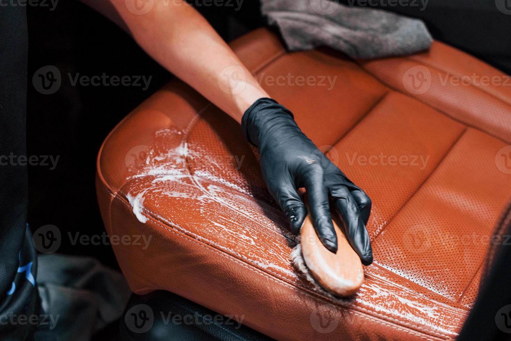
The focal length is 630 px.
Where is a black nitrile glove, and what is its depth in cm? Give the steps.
Location: (305, 173)
Opposite edges: (250, 105), (371, 262)
Span in the image = sqrt((371 - 250)^2 + (262 - 105)^2) = 198 px
True span ≈ 20.8 cm
Distance from the camera = focal length * true span / span in the image = 630 * 20.8 / 198 = 66.2 cm
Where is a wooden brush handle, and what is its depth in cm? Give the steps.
Location: (329, 263)
Opposite edges: (302, 226), (356, 291)
Span in the image = sqrt((356 - 302)^2 + (291 - 226)^2) = 85 px
True span ≈ 7.9 cm
Distance from the camera = focal length * true span / span in the image = 630 * 7.9 / 85 = 58.6 cm
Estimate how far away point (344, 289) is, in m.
0.569
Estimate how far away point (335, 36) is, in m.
0.912
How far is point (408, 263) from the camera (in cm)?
64.9
